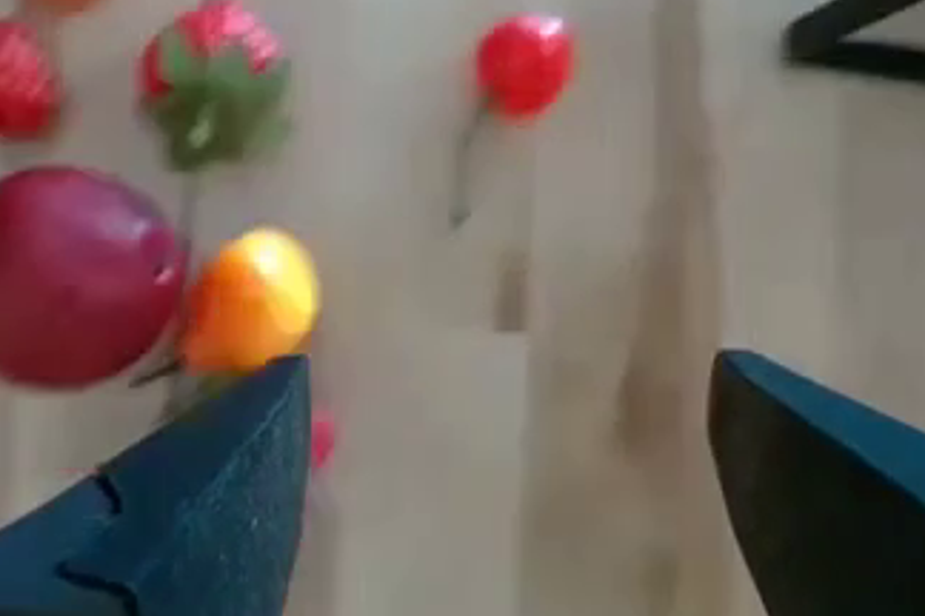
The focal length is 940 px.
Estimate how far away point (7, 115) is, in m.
0.207
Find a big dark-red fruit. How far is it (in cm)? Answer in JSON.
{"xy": [58, 272], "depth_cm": 18.0}
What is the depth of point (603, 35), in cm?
25.1
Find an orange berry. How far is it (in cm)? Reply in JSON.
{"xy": [249, 295], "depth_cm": 19.9}
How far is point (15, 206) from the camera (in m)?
0.182
